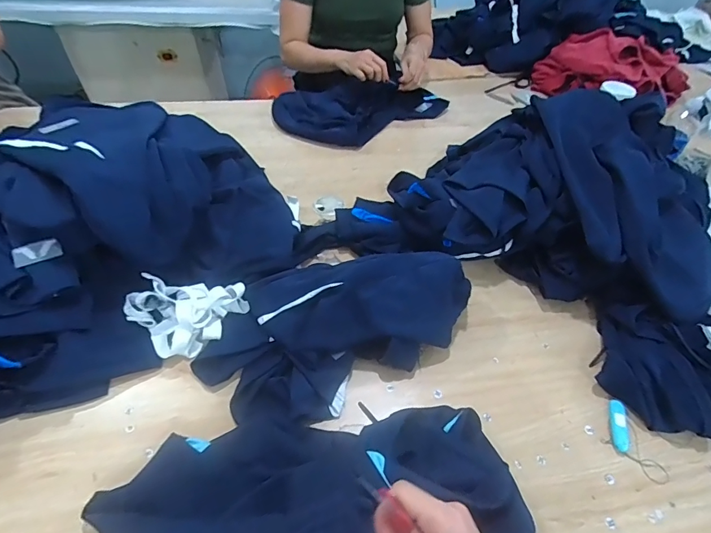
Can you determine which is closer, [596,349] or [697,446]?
[697,446]

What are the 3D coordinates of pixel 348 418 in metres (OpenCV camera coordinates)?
(-0.006, 0.197, 0.532)

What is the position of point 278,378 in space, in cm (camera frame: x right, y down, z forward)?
(-10.1, 15.1, 56.5)

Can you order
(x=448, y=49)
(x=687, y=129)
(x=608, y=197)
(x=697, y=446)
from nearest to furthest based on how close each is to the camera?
(x=697, y=446), (x=608, y=197), (x=687, y=129), (x=448, y=49)

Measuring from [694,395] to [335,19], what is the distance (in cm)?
117.8

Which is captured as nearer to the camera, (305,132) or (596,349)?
(596,349)

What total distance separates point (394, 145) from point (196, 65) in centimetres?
133.2

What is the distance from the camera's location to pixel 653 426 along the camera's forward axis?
49.0cm

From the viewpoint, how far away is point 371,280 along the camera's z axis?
585 millimetres

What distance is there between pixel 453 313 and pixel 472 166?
302 millimetres

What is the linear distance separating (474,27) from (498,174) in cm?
95.7

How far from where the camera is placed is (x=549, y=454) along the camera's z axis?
0.487 metres

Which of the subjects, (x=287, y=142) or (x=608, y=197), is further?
(x=287, y=142)

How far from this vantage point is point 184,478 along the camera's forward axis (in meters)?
0.454

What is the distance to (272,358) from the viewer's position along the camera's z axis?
23.09 inches

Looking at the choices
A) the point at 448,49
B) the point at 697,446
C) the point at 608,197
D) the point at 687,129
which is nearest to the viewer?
the point at 697,446

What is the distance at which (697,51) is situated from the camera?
1397mm

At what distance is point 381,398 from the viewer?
0.549 m

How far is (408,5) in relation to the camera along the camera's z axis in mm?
1152

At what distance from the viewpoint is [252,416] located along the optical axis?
532mm

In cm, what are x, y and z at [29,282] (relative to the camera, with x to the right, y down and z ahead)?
(-41.5, 2.1, 57.5)

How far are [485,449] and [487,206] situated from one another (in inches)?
14.04

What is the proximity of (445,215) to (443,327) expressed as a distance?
0.204m
